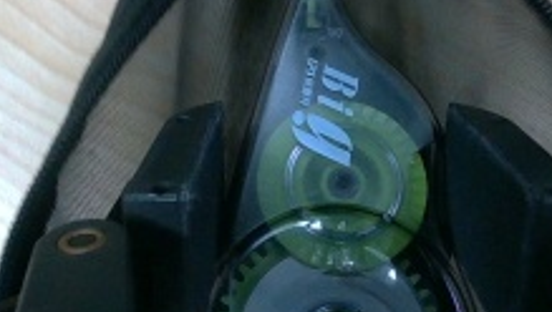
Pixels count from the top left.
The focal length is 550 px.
Measured point to point, the correction-tape dispenser at (x=331, y=237) and the surface at (x=46, y=260) are 0.038 m apart.
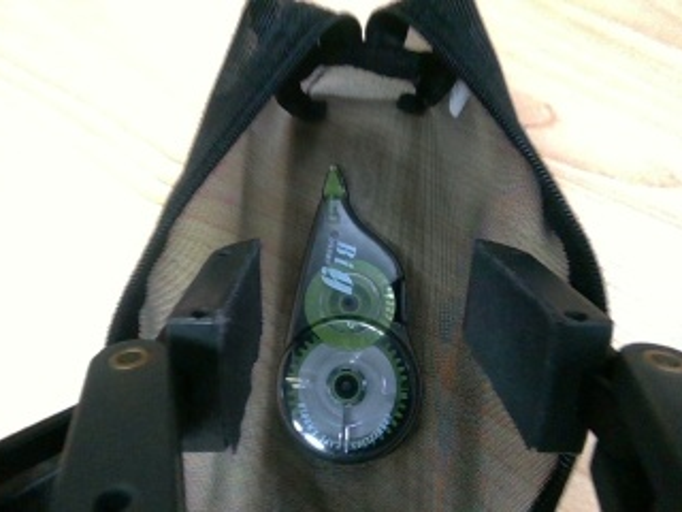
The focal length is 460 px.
Measured point to point, the wooden table at (x=5, y=161) and the black zip pouch at (x=491, y=182) are 0.200 m apart.
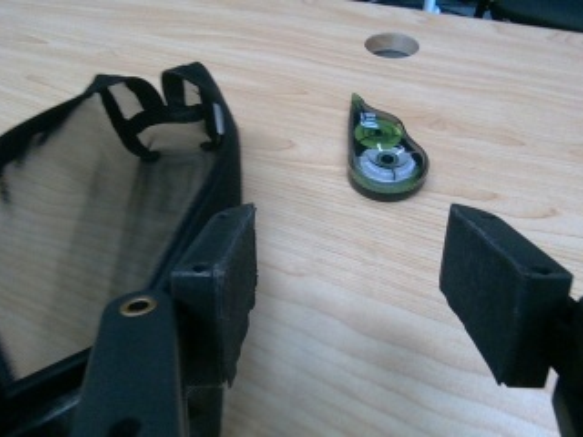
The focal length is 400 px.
Measured point to point, the green tape dispenser at (x=385, y=159) and the surface at (x=15, y=93) are 0.311 m apart.
